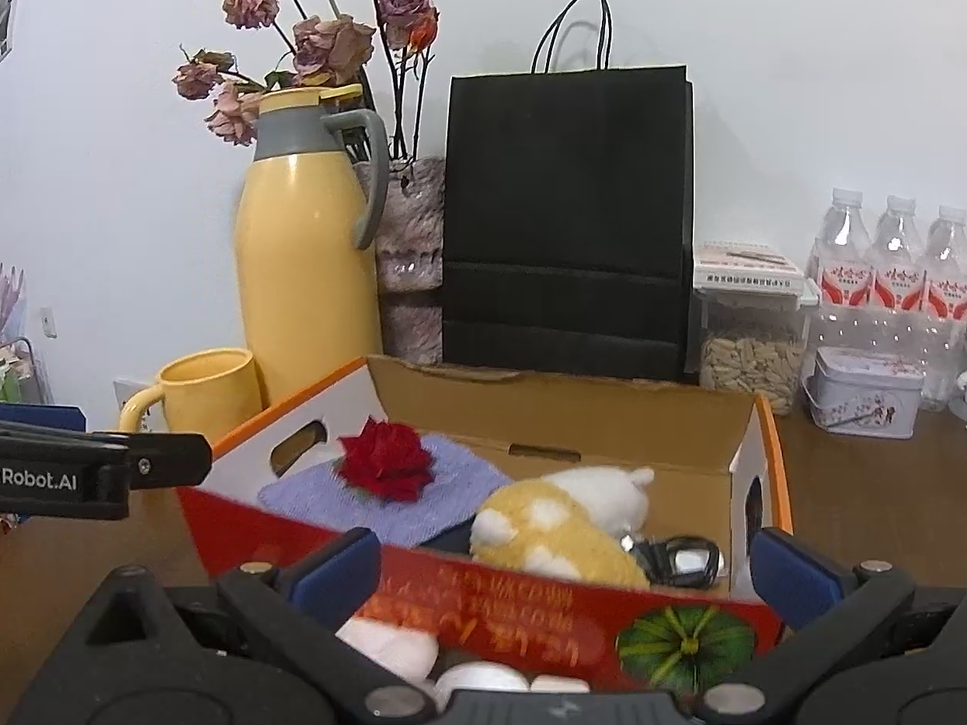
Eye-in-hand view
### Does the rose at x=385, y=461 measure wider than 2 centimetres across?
yes

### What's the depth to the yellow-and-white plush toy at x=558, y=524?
Maybe 28.5 centimetres.

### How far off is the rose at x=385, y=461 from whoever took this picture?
That's 32.5 centimetres.

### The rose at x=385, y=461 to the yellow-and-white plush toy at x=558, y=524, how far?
approx 11.2 centimetres

